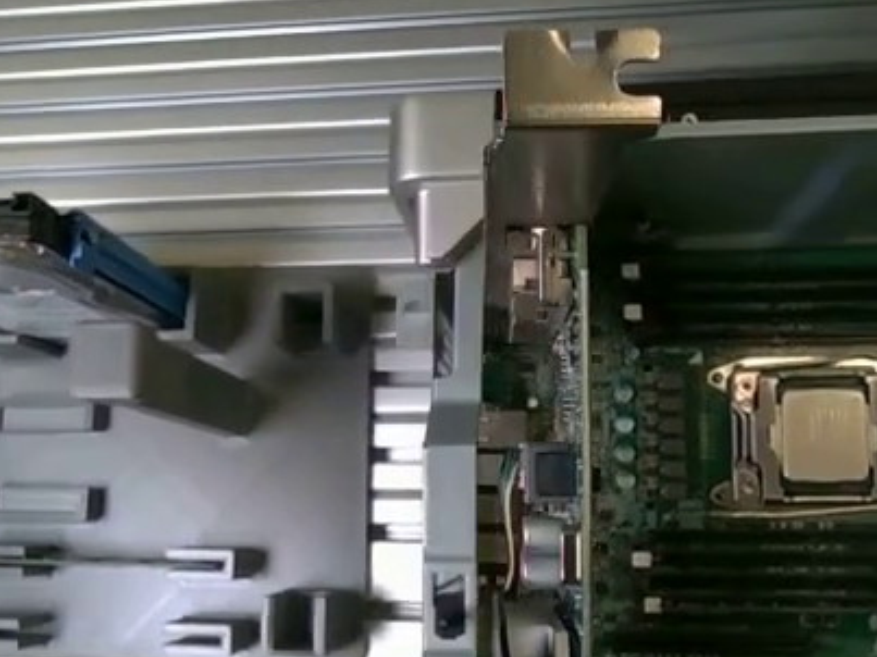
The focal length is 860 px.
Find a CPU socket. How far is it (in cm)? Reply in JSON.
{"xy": [821, 423], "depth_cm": 39.5}
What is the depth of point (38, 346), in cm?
44.2
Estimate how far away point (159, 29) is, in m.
0.49
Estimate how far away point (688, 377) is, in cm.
41.2
